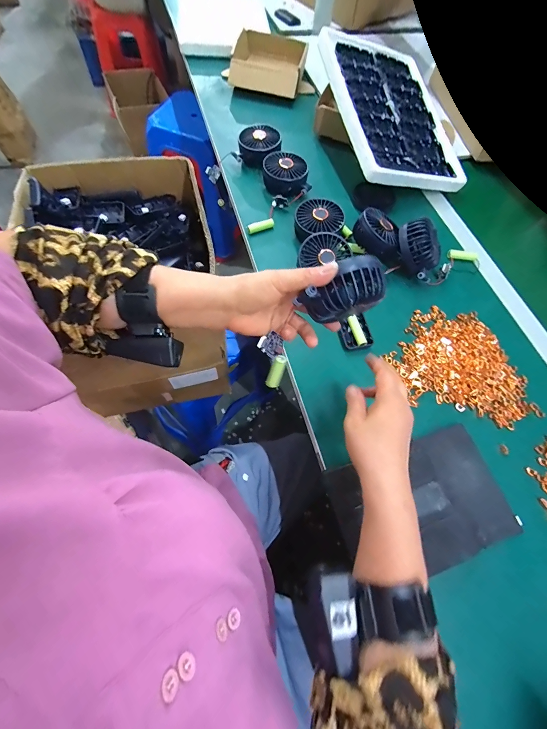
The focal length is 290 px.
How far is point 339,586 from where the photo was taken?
0.223m

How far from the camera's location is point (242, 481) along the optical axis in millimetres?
524

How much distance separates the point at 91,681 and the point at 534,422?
0.538m

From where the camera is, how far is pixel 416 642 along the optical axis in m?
0.211

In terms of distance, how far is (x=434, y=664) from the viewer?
0.208 m

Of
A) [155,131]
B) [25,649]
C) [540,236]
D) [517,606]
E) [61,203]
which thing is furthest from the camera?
[155,131]

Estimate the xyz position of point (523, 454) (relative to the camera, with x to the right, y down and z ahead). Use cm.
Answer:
(34.2, 12.3, 40.3)

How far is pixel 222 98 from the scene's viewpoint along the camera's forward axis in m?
0.706

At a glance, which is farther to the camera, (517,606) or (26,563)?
(517,606)

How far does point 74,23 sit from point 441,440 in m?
2.710

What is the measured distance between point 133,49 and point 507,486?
2541 millimetres

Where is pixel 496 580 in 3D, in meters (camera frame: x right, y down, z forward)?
(0.266, 0.257, 0.350)

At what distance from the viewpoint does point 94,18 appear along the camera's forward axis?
4.974 feet

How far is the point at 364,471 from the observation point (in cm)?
26.3

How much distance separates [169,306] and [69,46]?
2658 millimetres

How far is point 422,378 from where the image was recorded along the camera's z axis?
437 millimetres

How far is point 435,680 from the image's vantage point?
7.88 inches

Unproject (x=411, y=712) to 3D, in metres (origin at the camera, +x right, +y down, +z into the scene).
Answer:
(0.091, 0.230, 0.194)

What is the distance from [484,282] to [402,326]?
19.3 centimetres

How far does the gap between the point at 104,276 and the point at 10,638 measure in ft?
0.774

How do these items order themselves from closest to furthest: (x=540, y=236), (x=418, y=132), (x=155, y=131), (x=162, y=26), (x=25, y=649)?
(x=25, y=649) < (x=418, y=132) < (x=540, y=236) < (x=155, y=131) < (x=162, y=26)

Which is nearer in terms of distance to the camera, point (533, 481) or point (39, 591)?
point (39, 591)

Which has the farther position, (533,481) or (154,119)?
(154,119)
